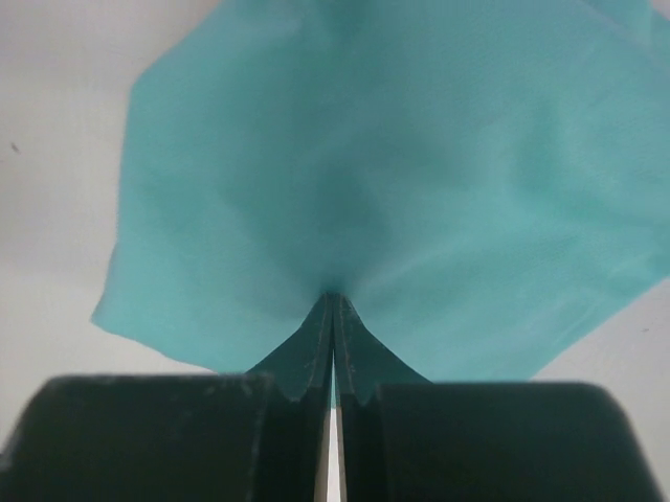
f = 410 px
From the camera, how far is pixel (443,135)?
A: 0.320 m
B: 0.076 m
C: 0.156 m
C: 0.156 m

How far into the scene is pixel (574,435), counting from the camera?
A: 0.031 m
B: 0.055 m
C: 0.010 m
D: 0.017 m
A: 0.031 m

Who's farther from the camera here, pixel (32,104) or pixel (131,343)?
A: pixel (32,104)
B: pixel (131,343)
B: pixel (131,343)

